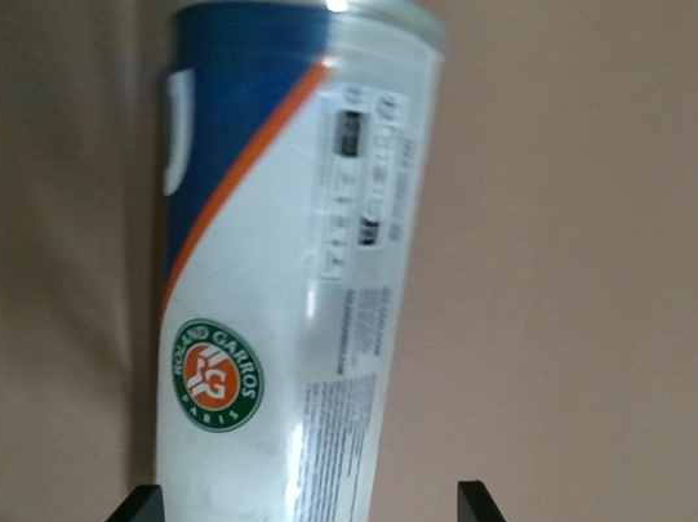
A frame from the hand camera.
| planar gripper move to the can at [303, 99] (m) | 0.00 left, 0.12 up |
